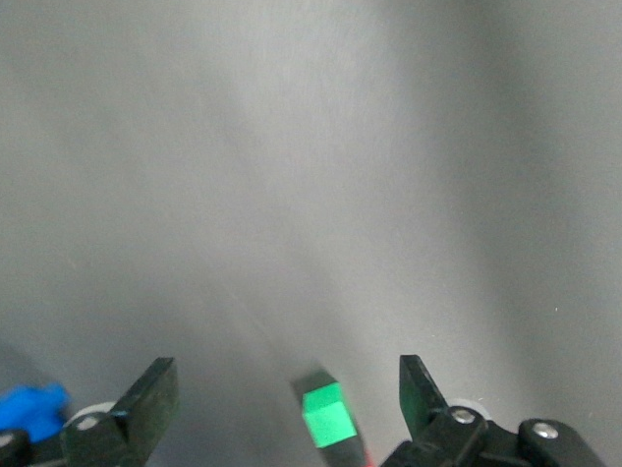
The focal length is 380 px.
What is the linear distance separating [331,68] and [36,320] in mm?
361

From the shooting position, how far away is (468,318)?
1.170 feet

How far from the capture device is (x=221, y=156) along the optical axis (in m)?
0.339

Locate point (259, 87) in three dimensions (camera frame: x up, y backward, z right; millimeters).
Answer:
(126, -331, -44)

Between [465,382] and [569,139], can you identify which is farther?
[465,382]

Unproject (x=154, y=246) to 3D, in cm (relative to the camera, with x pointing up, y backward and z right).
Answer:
(-1.2, -35.1, -14.4)

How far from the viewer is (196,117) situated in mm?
335

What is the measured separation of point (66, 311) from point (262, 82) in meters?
0.282

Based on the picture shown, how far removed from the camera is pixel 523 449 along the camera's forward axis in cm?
9.4

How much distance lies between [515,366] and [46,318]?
1.487ft

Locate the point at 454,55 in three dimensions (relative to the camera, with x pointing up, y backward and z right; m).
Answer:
(0.152, -0.324, 0.123)

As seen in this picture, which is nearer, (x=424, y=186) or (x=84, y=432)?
(x=84, y=432)

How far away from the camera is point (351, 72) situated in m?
0.328

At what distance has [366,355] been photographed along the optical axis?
0.363m

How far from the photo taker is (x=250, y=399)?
1.217ft

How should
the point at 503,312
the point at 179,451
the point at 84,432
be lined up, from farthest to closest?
1. the point at 179,451
2. the point at 503,312
3. the point at 84,432

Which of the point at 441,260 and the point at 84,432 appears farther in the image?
the point at 441,260

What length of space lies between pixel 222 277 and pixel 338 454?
8.39 inches

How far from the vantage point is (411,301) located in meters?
0.355

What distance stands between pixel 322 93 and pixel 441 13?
0.120 metres

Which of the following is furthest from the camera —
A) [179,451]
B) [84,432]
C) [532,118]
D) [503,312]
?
[179,451]

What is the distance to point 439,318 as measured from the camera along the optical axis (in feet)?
1.171

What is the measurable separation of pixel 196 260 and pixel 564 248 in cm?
34.0
